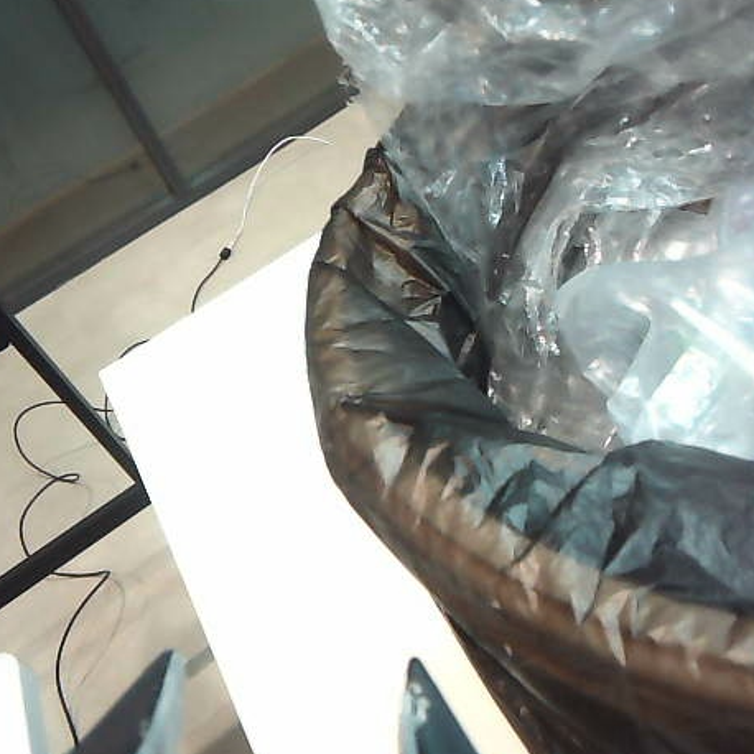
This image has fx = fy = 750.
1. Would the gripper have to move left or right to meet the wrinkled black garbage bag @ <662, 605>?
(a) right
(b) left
(a) right
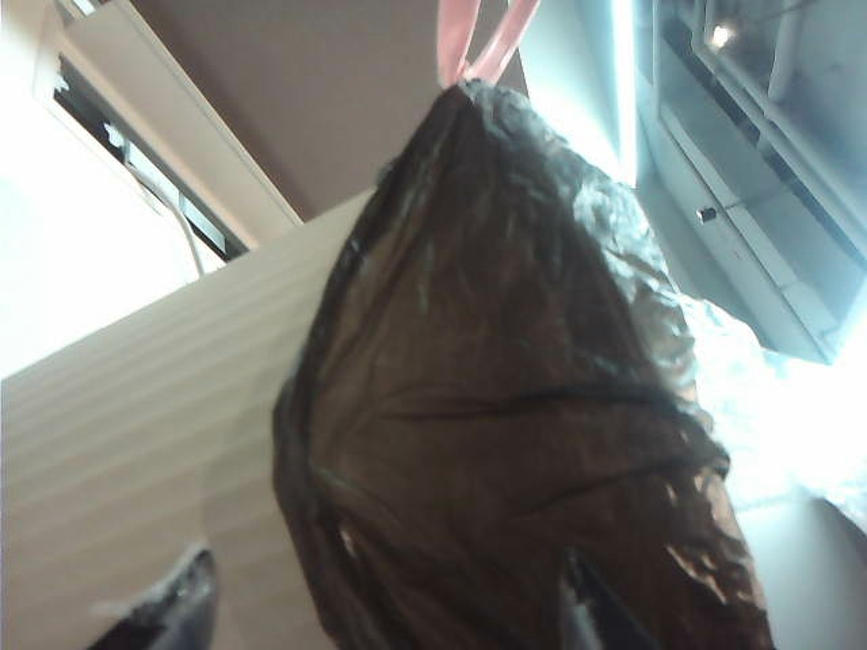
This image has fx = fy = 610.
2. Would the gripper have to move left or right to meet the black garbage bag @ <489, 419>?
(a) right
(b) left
(a) right
